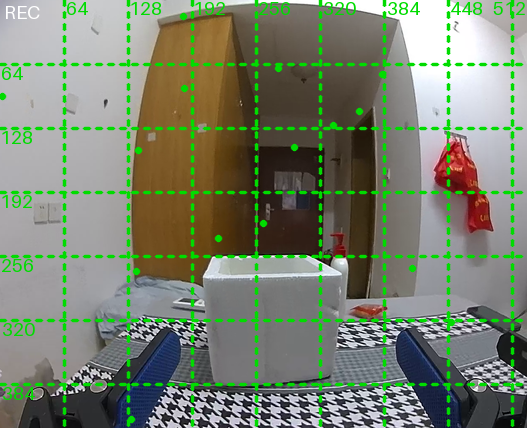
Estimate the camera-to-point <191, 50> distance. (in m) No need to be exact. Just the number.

1.6

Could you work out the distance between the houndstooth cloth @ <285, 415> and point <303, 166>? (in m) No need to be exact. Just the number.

4.0

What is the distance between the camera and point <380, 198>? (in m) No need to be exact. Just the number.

2.1

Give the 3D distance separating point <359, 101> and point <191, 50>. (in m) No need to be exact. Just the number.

1.9

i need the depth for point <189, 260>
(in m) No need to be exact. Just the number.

1.6

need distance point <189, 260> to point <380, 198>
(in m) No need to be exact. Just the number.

1.6

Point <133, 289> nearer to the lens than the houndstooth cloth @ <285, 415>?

no

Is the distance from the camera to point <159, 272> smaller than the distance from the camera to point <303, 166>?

yes

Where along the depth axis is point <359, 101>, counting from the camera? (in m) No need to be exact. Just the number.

2.6

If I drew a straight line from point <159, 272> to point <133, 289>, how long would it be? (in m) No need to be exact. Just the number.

0.2

